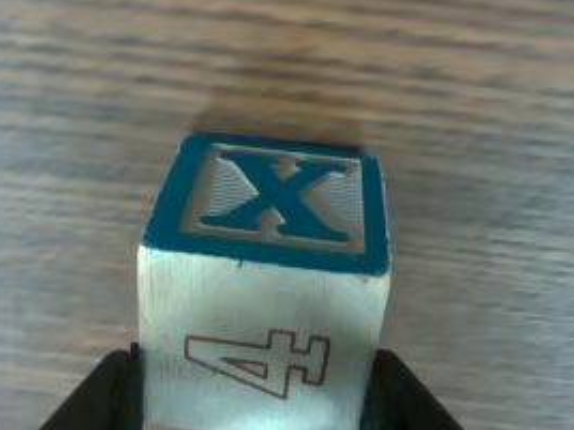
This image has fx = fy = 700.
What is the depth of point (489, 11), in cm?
9.5
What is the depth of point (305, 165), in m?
0.100
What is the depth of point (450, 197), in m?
0.109
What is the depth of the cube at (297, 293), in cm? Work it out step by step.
Physical span: about 3.0 cm
Edges: (138, 275), (385, 304)
Span in the image = sqrt((385 - 138)^2 + (304 - 275)^2) = 249 px
Distance from the camera = focal length * physical span / span in the image = 700 * 3.0 / 249 = 8.4 cm
